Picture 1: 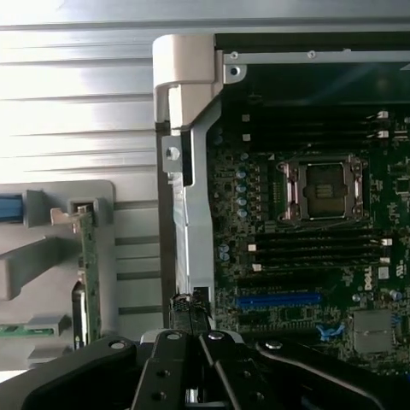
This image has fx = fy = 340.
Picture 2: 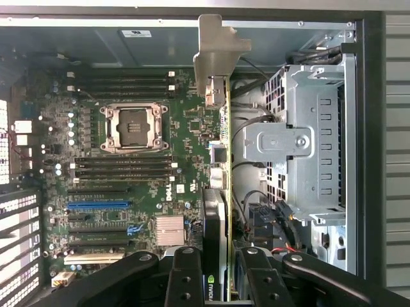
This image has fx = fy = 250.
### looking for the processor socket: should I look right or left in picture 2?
left

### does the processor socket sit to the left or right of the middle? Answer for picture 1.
right

